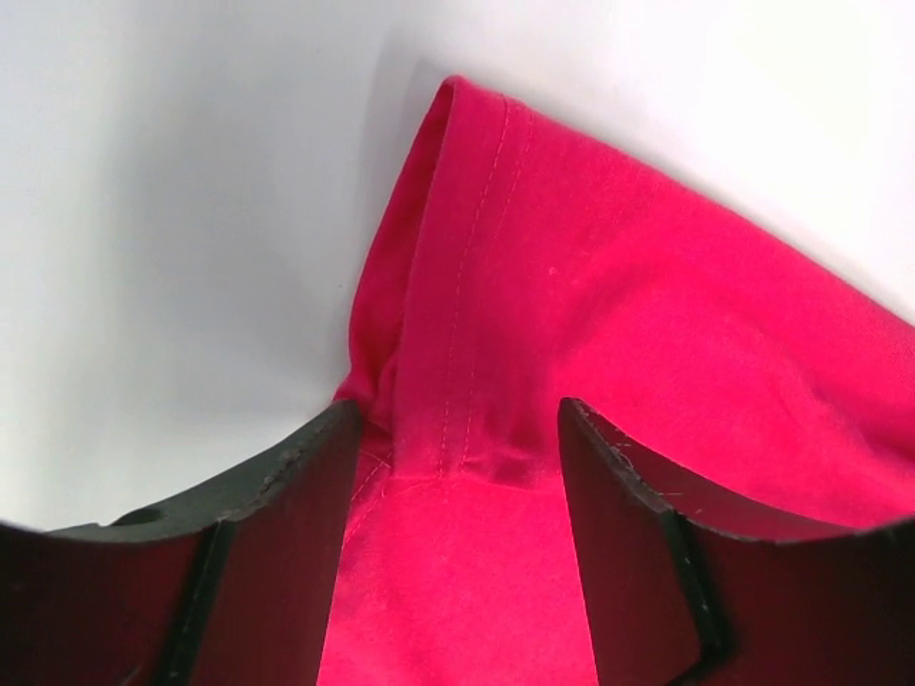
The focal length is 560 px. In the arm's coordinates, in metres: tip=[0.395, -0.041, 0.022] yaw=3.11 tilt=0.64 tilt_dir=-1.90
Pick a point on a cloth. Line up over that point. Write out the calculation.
Cloth: pixel (541, 270)
Going straight down, the gripper lands at: (455, 413)
Gap right in the image ≈ 0.021 m
Gap up in the image ≈ 0.038 m
Image right, in the arm's axes = (cos(yaw), sin(yaw)) = (cos(3.11), sin(3.11)) = (-1.000, 0.032)
Image up, in the arm's axes = (-sin(yaw), cos(yaw)) = (-0.032, -1.000)
Move = gap right × image right + gap up × image up = 0.021 × (-1.000, 0.032) + 0.038 × (-0.032, -1.000) = (-0.022, -0.037) m
Target = tip + move = (0.395, -0.041) + (-0.022, -0.037) = (0.373, -0.078) m
Distance to move = √((-0.022)² + (-0.037)²) = 0.043 m
Lined up before the move (within 0.02 m)? 0.043 ≥ 0.02, so no
